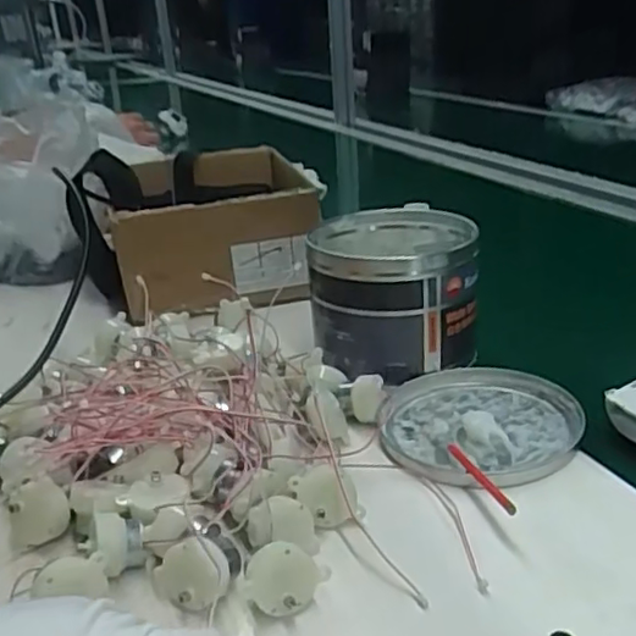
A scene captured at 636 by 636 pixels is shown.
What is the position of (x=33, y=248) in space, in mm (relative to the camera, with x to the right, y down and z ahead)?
(-296, -71, 791)

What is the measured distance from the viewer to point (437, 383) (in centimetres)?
51.5

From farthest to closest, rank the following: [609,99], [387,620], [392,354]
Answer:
[609,99]
[392,354]
[387,620]

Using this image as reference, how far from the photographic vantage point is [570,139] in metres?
1.808

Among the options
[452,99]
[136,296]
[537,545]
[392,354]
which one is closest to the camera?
[537,545]

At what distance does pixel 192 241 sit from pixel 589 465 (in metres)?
0.389

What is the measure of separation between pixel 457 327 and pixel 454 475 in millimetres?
135

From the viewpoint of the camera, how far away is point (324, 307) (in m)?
0.528

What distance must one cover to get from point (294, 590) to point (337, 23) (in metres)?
2.077

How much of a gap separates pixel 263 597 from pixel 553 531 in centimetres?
15.8

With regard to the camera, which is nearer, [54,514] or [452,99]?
[54,514]

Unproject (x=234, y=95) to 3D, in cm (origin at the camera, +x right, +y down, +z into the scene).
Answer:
(-26.9, -72.5, 247.8)

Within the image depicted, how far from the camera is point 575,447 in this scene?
1.411 feet

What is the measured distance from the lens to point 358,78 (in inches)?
91.38

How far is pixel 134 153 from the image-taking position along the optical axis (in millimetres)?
837

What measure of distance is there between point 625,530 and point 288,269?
39.6 cm

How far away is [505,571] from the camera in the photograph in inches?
13.63

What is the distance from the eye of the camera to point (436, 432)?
17.98 inches

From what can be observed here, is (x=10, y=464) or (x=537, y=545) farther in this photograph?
(x=10, y=464)

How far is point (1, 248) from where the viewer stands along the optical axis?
0.792 meters

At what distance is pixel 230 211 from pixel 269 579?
38.7 cm

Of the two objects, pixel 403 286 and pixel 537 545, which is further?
pixel 403 286

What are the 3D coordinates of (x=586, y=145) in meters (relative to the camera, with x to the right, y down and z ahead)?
(0.652, -0.416, 1.758)
